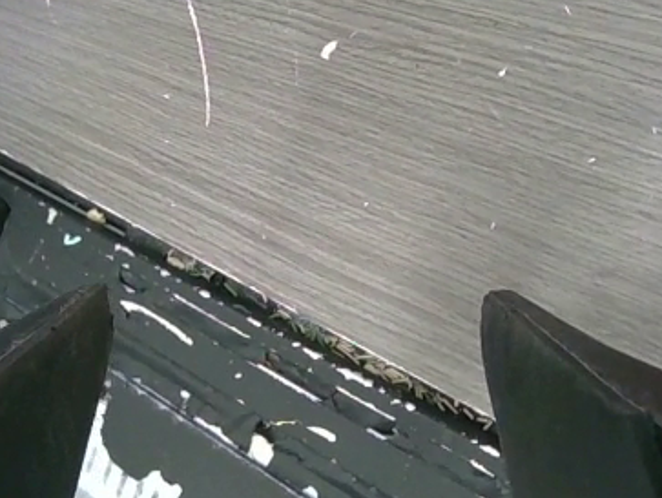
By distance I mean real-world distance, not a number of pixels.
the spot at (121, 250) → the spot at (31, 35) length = 14.5 cm
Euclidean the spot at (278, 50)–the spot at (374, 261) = 11.0 cm
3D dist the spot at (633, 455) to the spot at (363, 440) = 23.2 cm
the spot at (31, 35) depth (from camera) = 40.6 cm
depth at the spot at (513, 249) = 28.3 cm
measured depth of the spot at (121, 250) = 37.2 cm
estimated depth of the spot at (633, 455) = 8.4 cm
